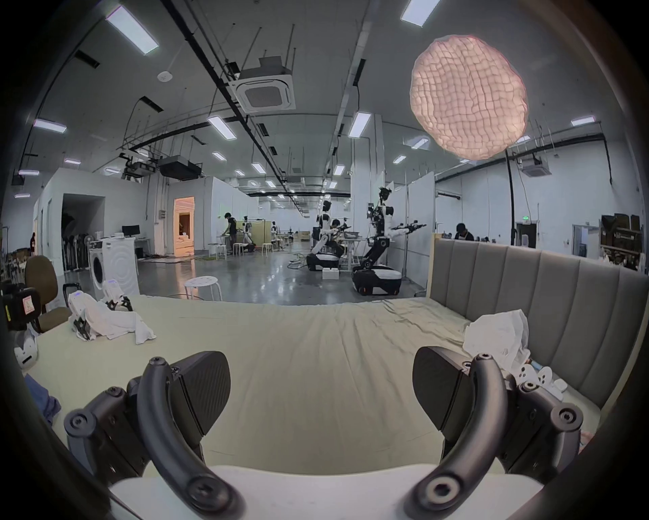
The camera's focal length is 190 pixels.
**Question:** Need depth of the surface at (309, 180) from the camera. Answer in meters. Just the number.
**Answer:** 7.36

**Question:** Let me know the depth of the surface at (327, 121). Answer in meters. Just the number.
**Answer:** 5.46

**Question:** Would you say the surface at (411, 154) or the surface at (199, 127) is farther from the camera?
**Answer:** surface at (411, 154)

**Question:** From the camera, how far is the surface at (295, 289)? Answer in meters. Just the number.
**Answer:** 2.85

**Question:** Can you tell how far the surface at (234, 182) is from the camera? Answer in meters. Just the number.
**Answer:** 6.85

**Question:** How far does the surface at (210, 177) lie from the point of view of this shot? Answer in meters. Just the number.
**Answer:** 5.78

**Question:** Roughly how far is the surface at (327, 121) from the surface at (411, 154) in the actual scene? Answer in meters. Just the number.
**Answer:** 3.57

